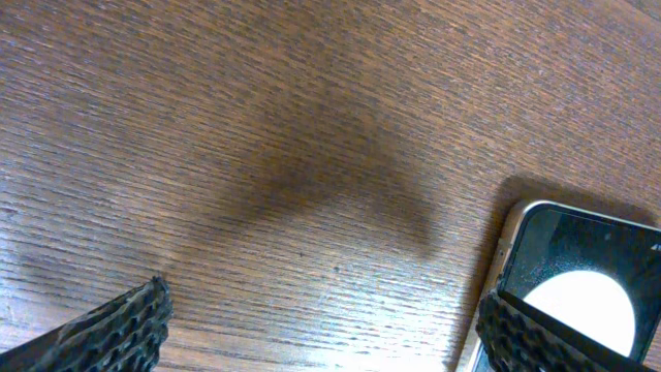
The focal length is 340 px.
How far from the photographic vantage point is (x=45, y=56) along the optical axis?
0.086 m

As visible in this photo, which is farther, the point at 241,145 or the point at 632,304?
the point at 632,304

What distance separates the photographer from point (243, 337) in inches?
4.16

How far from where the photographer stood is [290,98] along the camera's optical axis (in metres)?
0.098

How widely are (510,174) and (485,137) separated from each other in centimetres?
1.6

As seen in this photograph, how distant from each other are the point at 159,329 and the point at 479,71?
0.123m

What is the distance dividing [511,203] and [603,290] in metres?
0.054

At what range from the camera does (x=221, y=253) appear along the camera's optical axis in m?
0.101

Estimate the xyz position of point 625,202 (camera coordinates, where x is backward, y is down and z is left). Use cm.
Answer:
(-12.4, 0.6, -11.0)

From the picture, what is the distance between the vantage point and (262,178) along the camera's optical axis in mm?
99

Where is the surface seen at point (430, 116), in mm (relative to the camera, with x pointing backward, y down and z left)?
(-106, -22, -31)

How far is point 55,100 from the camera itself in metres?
0.087

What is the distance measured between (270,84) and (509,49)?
78 mm

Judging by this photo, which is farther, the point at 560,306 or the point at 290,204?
the point at 560,306

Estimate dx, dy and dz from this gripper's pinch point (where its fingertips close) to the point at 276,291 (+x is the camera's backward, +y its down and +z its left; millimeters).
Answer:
(-10, -1, 16)

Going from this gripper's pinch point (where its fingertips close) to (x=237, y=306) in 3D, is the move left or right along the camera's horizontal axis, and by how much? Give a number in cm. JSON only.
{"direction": "left", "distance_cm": 2.8}

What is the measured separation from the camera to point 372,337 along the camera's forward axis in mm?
113

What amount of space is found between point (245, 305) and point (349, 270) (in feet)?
0.113

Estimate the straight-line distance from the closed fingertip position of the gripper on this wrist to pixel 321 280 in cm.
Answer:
1.3

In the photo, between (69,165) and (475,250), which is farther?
(475,250)

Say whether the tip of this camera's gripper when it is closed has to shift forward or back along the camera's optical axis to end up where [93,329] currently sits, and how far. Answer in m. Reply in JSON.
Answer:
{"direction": "back", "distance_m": 0.027}

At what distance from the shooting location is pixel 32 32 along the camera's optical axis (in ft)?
0.277

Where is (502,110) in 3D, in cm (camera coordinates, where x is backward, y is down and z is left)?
(-11.0, -2.5, -5.7)

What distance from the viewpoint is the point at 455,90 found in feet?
0.348

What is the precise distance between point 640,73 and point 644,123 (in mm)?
18
